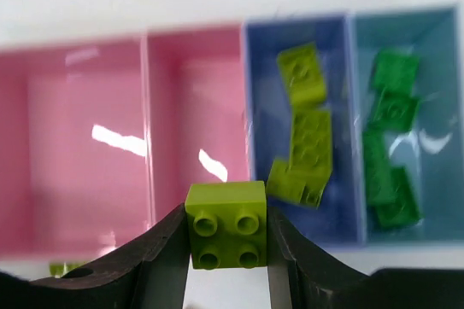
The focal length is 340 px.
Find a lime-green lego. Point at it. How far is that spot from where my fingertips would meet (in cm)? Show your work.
Where the fingertips would meet: pixel (228, 213), depth ≈ 14.9 cm
Lime-green lego: pixel (227, 211), depth ≈ 12.8 cm
Forward = object depth - fingertip depth = 12.8 - 14.9 = -2.1 cm
Right of the fingertips ≈ 0.1 cm
Down from the fingertips ≈ -0.3 cm
Total distance = √(forward² + right² + down²) = √((-2.1)² + 0.1² + (-0.3)²) = 2.1 cm
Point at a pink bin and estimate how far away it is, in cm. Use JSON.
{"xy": [91, 137], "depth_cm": 32.2}
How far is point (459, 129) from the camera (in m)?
0.230
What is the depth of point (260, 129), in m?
0.306
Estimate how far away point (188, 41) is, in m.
0.261
